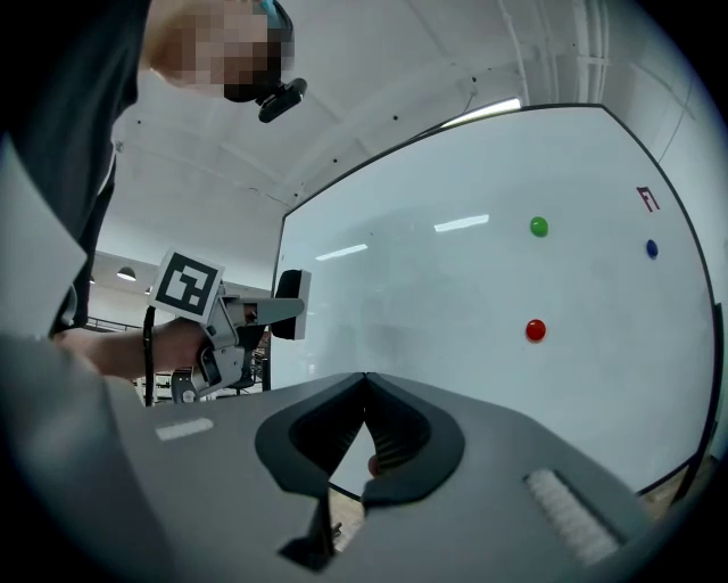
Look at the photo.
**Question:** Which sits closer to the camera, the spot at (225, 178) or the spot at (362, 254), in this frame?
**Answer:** The spot at (362, 254)

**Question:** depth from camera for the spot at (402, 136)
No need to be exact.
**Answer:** 6 ft

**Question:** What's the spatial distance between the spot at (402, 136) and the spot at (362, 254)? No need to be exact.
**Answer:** 9 ft

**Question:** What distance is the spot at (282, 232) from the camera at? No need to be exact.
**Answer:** 2 ft

